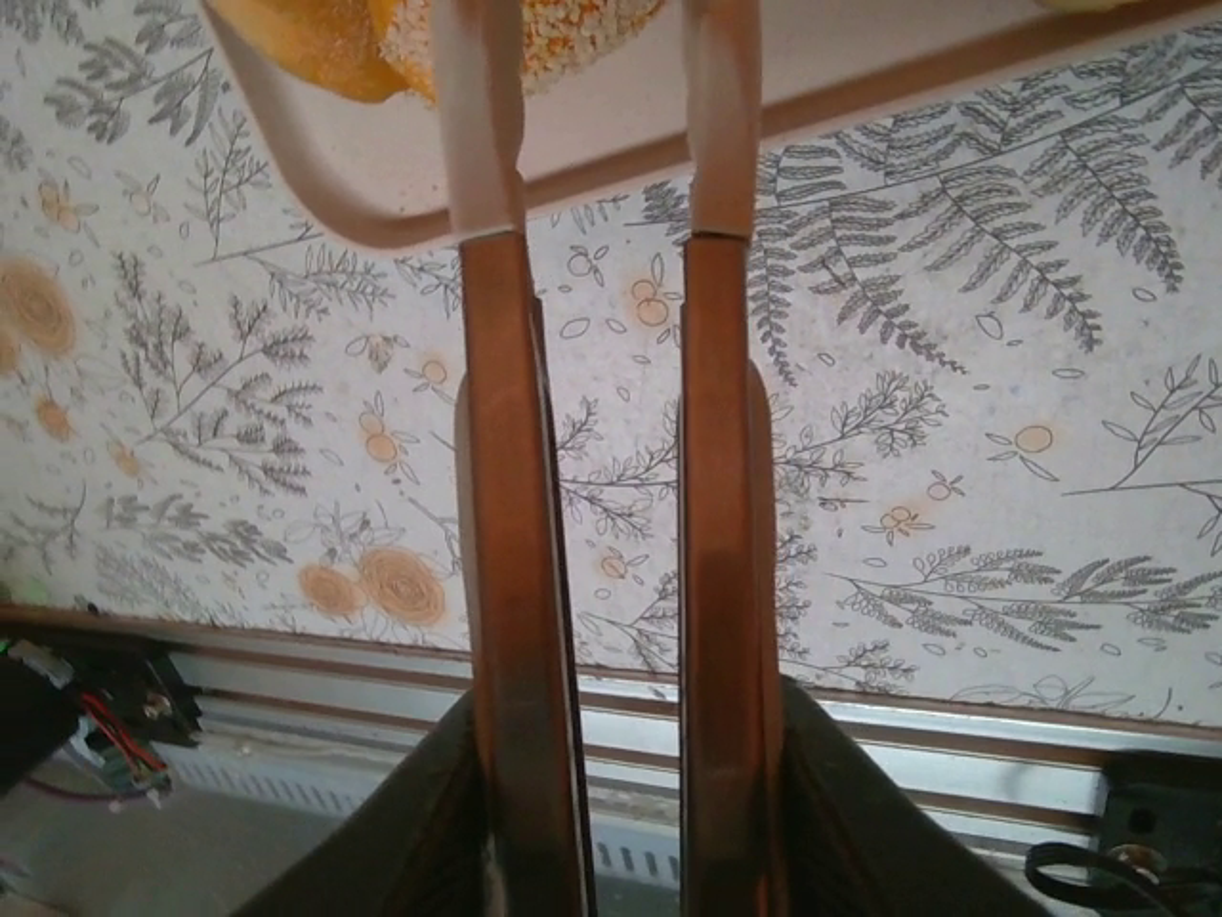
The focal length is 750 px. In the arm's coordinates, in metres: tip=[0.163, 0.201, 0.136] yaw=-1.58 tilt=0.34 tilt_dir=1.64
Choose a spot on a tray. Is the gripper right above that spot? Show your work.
Tray: at (846, 62)
Going straight down, the gripper lands at: (629, 714)
Error right in the image ≈ 0.009 m
Error up in the image ≈ 0.073 m
Image right, in the arm's axes = (cos(yaw), sin(yaw)) = (cos(-1.58), sin(-1.58)) = (-0.009, -1.000)
Image up, in the arm's axes = (-sin(yaw), cos(yaw)) = (1.000, -0.009)
Move = error right * image right + error up * image up = 0.009 * (-0.009, -1.000) + 0.073 * (1.000, -0.009) = (0.073, -0.010) m
New position = tip + move = (0.163, 0.201) + (0.073, -0.010) = (0.236, 0.191) m
Distance to move = sqrt(0.073^2 + (-0.010)^2) = 0.074 m
Lined up (within 0.02 m)? 0.074 >= 0.02, so no
